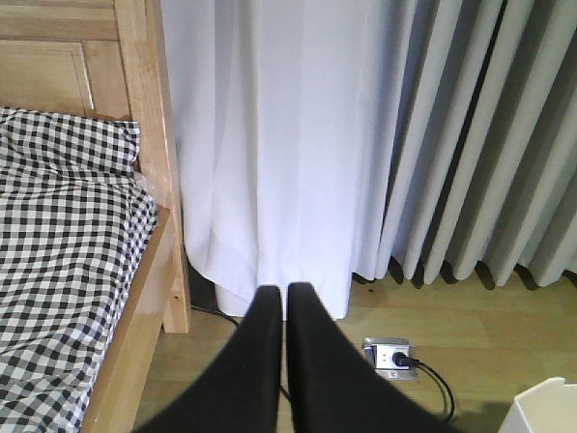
Input: Where along the depth axis is the surface at [240, 219], counting from the camera?
Output: approx. 108.6 cm
Input: Could you figure out which of the surface at [524, 274] and the surface at [129, 63] is farther away?
Output: the surface at [524, 274]
Input: The surface at [542, 285] — depth?
Output: approx. 143.7 cm
Input: From the camera's point of view, how much farther is the surface at [396, 252] than the surface at [571, 92]?
Output: approx. 33.7 cm
